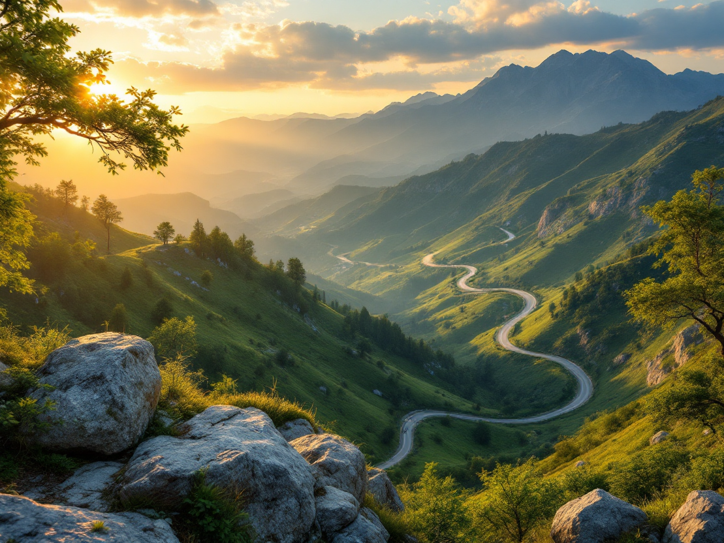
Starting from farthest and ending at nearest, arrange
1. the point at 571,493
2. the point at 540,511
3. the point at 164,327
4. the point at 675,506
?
the point at 164,327, the point at 571,493, the point at 540,511, the point at 675,506

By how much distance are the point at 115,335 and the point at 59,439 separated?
597cm

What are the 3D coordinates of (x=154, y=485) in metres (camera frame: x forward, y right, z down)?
(11.38, -6.44, 6.60)

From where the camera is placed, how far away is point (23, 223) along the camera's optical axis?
1687 centimetres

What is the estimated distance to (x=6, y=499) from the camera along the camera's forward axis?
8.80 m

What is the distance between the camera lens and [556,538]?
2016 centimetres

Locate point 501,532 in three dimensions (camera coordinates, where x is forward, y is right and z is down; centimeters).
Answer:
(2623, 945, 1791)

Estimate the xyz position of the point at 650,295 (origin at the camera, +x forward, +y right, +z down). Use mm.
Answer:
(30203, 22356, 1856)

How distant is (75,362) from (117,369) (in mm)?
1903

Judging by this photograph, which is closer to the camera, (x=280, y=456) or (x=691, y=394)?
(x=280, y=456)

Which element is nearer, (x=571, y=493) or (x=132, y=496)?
(x=132, y=496)

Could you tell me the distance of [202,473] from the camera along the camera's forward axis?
11.9m

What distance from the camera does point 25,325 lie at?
6484cm

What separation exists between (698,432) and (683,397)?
21.7 m

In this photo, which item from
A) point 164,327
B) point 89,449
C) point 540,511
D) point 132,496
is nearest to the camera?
point 132,496

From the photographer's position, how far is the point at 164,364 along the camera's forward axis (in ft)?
76.0

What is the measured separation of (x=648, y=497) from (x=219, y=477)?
29.5 m

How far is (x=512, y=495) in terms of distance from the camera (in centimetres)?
2593

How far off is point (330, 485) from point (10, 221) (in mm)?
19114

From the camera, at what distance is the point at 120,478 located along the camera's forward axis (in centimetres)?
1222

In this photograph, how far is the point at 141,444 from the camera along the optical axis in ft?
46.2

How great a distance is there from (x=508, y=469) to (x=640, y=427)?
64.1 meters

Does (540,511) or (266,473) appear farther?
(540,511)
